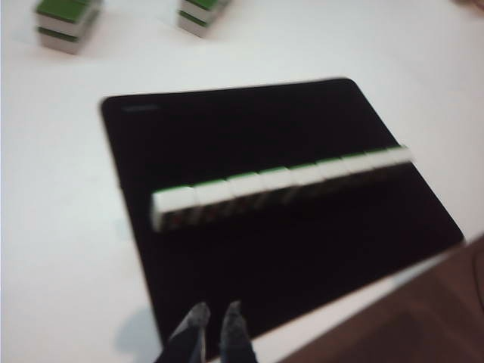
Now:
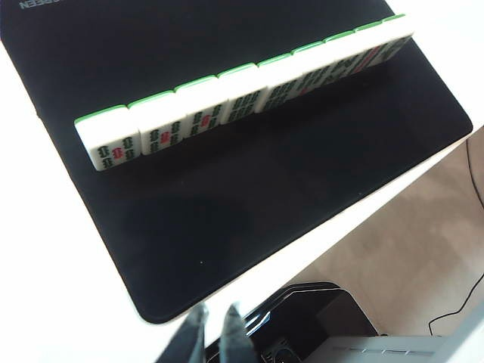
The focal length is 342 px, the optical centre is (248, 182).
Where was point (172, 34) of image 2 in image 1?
[225, 139]
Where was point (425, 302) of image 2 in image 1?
out of view
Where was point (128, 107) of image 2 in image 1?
[192, 186]
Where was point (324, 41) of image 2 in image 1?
[340, 158]
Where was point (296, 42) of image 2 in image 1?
[319, 156]
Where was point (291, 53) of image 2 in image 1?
[315, 163]
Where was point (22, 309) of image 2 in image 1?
[77, 337]
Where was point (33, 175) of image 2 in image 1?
[108, 229]
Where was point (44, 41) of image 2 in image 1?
[134, 134]
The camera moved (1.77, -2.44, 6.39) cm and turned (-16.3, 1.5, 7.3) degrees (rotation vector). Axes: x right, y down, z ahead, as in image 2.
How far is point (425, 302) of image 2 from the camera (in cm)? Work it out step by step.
Match in image 1: out of view, so can't triangulate
Estimated depth ≈ 118.2 cm
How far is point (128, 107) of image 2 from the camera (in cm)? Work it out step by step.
Match in image 1: (192, 186)
Lens distortion: small
Corrected for the turn = (192, 186) rotated by (16.3, -1.5, -7.3) degrees = (175, 95)
Shift in x = 175 - 128 = 47 px
Pixels from centre = 175 - 248 = -73 px
Depth = (focal length · move right - pixels from centre · move ahead) / shift = (342 · 1.77 - (-73) · 6.39) / 47 = (605.34 - (-466.47)) / 47 = 1071.81 / 47 = 22.8 cm
